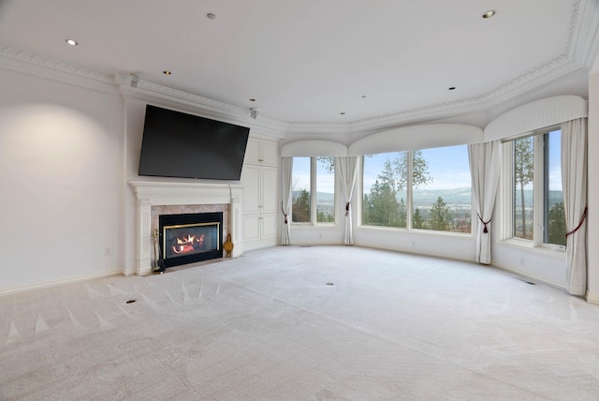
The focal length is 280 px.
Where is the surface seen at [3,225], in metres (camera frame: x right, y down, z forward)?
(-3.67, 0.31, 3.44)

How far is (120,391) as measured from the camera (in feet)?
5.85

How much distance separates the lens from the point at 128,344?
7.68 feet

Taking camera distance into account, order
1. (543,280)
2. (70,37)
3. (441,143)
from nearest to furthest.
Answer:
1. (70,37)
2. (543,280)
3. (441,143)

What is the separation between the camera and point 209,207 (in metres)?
5.39

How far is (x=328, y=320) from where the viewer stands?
2783 millimetres

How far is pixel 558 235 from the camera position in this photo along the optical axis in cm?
404

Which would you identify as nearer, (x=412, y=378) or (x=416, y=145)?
(x=412, y=378)

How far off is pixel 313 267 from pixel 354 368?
277 cm

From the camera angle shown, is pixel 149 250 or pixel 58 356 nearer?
pixel 58 356

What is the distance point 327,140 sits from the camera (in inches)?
274

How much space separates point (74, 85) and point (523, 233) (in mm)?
7307

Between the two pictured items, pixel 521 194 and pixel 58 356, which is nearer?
pixel 58 356

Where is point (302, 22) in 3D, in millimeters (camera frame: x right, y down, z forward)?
(33, -1781, 2787)

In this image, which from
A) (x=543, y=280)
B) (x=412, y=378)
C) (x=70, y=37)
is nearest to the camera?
(x=412, y=378)

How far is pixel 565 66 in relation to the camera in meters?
3.57

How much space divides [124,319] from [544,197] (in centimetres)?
584

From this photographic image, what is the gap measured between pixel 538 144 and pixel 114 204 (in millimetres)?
6611

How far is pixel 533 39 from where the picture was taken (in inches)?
121

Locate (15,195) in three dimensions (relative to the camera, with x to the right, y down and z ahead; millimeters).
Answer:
(-3604, -65, 3521)

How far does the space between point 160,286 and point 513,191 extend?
5.82 meters

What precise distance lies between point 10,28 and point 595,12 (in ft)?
18.8

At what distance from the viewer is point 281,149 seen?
22.7 feet
